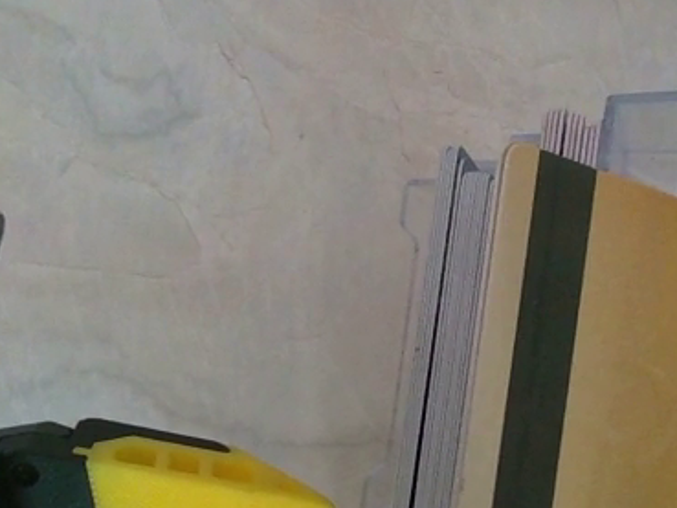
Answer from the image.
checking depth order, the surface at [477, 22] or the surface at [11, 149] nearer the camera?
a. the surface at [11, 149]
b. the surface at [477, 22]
b. the surface at [477, 22]

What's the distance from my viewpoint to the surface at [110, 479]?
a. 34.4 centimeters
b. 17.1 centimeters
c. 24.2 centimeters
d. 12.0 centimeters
b. 17.1 centimeters

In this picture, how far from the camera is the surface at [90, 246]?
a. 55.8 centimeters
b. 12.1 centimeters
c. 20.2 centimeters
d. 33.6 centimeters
d. 33.6 centimeters

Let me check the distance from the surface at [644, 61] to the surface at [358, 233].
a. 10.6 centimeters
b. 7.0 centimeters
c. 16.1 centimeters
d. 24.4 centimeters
a. 10.6 centimeters

